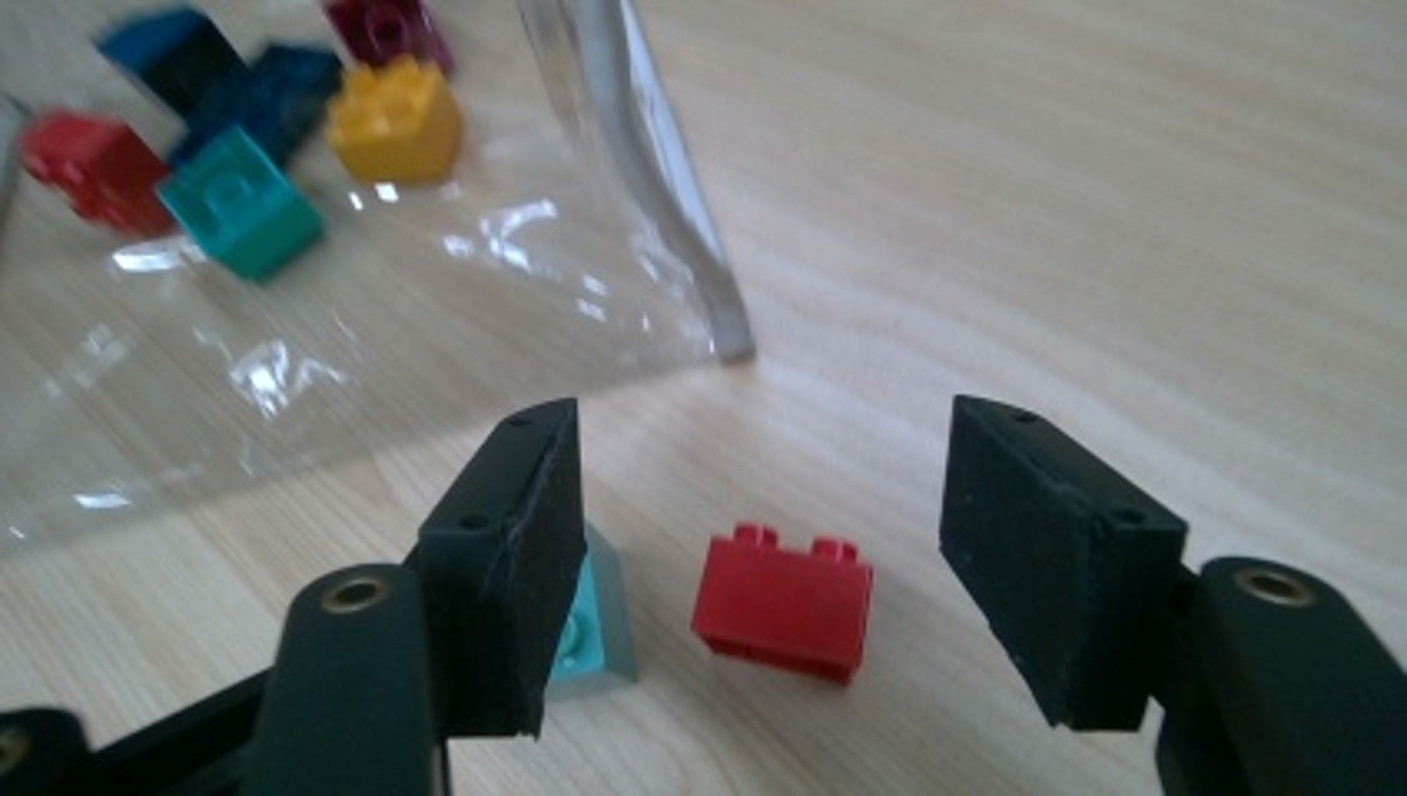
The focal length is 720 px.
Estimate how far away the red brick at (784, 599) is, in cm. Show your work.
Physical size ≈ 3.2 cm
Edge pixels: (700, 580), (868, 618)
Size in pixels = √((868 − 700)² + (618 − 580)²) = 172 px
Depth = focal length × physical size ÷ size in pixels = 720 × 3.2 ÷ 172 = 13.4 cm
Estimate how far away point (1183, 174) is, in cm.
20.1
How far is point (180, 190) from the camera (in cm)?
21.7
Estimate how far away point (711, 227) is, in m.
0.214
